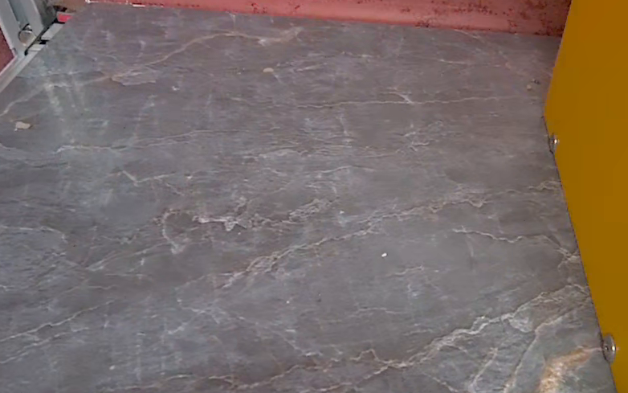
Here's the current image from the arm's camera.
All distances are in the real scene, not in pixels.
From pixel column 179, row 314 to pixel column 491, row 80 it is 24 centimetres.
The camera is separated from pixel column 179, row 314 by 25 centimetres.
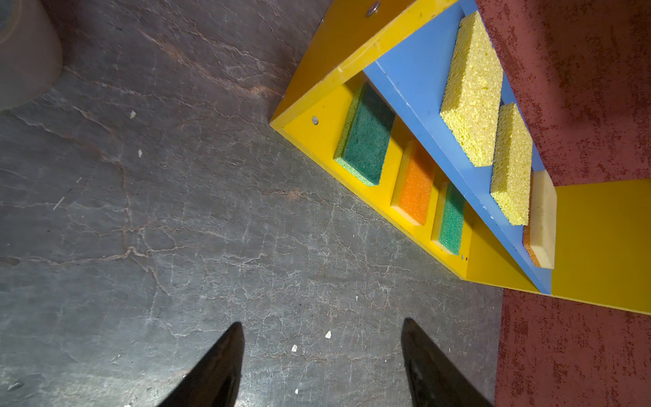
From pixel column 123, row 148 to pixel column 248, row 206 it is 11 centimetres.
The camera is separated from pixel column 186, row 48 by 21 centimetres.
